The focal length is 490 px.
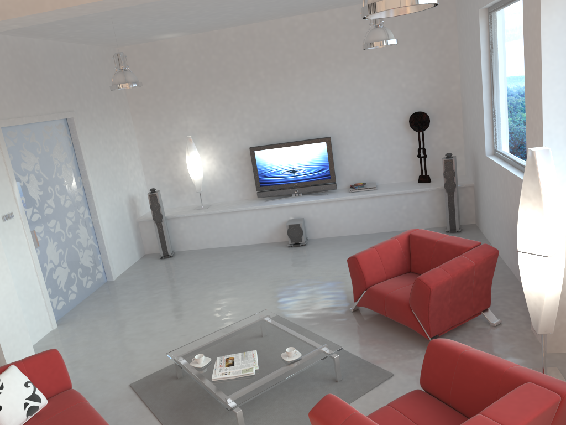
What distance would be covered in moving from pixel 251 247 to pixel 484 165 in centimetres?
376

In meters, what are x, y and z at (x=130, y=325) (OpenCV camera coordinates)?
(-1.81, 1.33, 5.82)

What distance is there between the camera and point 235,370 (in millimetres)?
3910

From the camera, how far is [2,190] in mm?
5447

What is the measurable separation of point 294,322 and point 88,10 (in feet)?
11.7

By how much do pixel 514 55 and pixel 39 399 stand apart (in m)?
5.47

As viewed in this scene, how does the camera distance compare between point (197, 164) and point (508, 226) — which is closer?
point (508, 226)

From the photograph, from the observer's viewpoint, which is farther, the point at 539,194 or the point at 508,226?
the point at 508,226

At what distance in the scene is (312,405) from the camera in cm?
385

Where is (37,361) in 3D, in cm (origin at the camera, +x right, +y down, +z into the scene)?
(-192, 116, 383)

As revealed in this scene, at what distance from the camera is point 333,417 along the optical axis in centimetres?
266

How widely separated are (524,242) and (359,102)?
16.1 feet

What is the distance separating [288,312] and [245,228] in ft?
9.44

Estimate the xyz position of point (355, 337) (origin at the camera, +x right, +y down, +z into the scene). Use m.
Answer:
(0.71, 1.21, 4.77)

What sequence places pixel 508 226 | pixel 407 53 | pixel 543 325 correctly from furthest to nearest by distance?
pixel 407 53 → pixel 508 226 → pixel 543 325

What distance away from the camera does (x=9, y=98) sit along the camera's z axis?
5.70 metres

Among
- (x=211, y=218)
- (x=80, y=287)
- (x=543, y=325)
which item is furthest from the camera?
(x=211, y=218)

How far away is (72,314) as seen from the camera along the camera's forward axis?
642cm

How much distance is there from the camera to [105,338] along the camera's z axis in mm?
5568

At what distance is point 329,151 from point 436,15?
8.49ft

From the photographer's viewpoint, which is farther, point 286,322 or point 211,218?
point 211,218

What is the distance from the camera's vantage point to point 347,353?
4.49 m

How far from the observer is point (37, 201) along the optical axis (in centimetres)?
612
